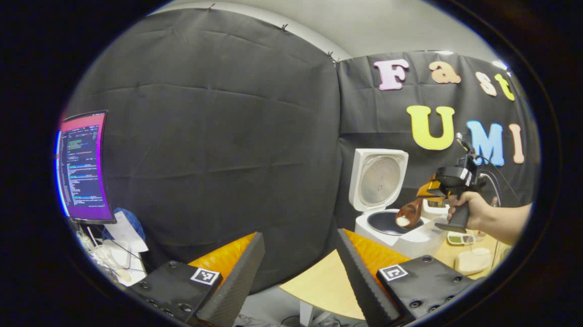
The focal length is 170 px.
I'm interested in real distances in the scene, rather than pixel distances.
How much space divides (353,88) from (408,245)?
131.0cm

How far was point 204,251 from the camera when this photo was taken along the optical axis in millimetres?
622

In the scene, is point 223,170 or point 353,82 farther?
point 353,82

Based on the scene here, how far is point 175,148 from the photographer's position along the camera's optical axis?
554 millimetres

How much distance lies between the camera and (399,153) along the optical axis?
509 millimetres

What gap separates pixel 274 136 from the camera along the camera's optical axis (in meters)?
0.869

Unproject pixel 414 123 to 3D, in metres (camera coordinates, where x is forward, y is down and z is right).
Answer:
(0.805, -0.297, 0.809)

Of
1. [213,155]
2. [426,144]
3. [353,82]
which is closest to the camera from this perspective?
[213,155]

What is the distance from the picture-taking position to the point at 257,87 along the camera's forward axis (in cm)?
77.7

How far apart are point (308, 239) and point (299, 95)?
1147 millimetres

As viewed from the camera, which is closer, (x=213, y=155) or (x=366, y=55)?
(x=213, y=155)

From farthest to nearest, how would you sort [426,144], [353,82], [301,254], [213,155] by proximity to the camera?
[353,82] → [301,254] → [426,144] → [213,155]

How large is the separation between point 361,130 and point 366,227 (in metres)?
0.868

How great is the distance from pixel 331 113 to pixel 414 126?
2.087 feet

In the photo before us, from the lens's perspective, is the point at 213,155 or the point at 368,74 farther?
the point at 368,74

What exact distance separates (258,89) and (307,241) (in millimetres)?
1176

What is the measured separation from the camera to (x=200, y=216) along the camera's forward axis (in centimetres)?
62.9

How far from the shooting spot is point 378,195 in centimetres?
57.3

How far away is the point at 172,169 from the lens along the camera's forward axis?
55.0 cm

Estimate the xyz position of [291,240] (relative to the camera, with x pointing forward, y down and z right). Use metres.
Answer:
(0.963, 0.587, -0.004)

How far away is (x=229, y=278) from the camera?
2.72 inches

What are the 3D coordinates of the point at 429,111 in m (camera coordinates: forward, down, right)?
(0.715, -0.387, 0.902)

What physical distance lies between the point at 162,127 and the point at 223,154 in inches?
12.92
